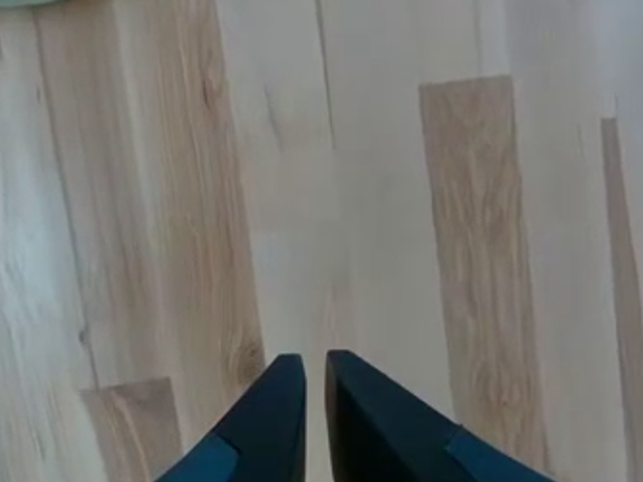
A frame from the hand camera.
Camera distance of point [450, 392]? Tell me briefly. Along the camera's viewing axis, point [450, 392] is 30.4 centimeters out.
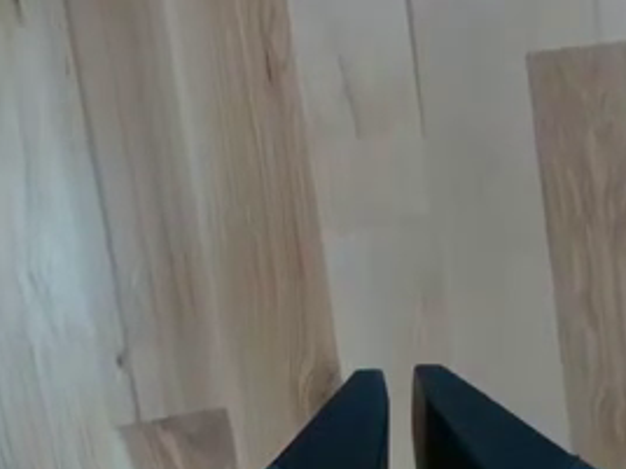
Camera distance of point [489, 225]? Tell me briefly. Along the camera's viewing axis, point [489, 225] is 28.8 centimeters out.
